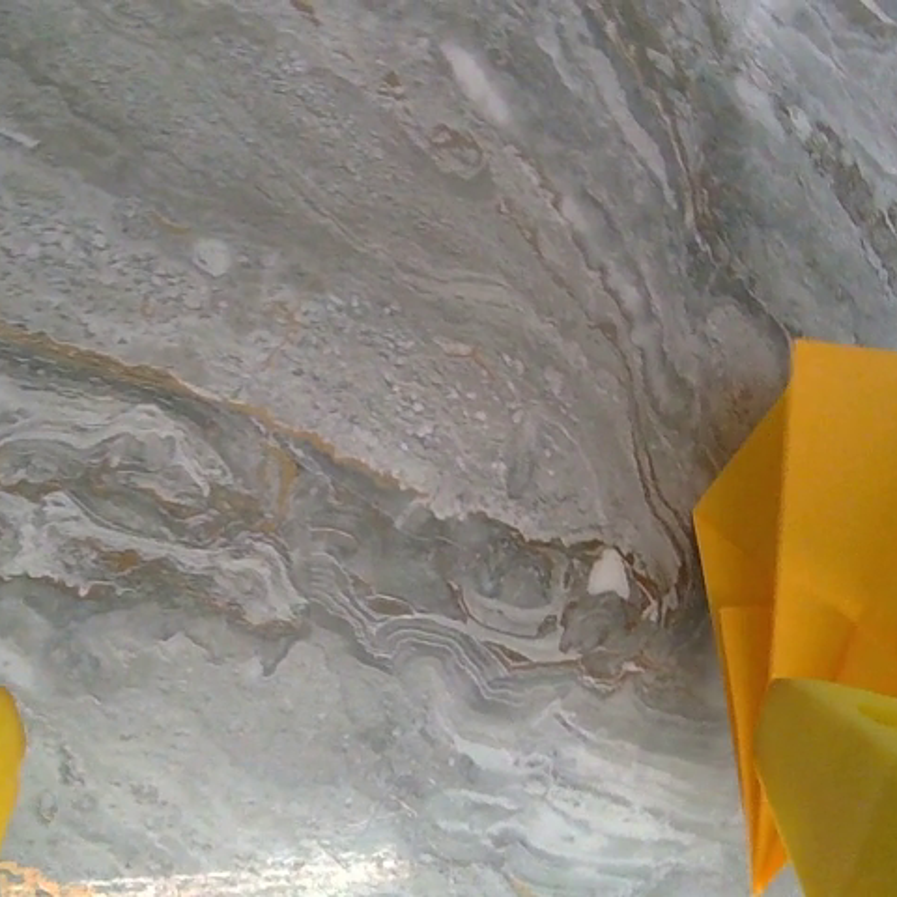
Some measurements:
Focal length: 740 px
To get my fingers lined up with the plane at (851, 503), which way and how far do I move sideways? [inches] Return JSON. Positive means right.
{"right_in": 6.7}
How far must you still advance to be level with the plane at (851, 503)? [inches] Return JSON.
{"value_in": 6.4}
